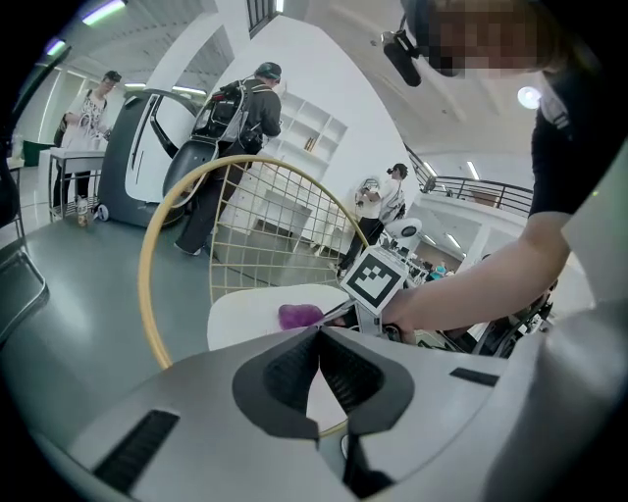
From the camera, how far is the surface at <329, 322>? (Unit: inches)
Somewhere near 8.6 inches.
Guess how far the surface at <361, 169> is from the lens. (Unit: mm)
I'd say 2087 millimeters.
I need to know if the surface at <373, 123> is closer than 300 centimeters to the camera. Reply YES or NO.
YES
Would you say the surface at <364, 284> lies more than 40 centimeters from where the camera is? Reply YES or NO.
NO
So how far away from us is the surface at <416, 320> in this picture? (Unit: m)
The depth is 0.168 meters.
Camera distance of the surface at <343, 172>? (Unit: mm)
Looks like 2041 millimeters.
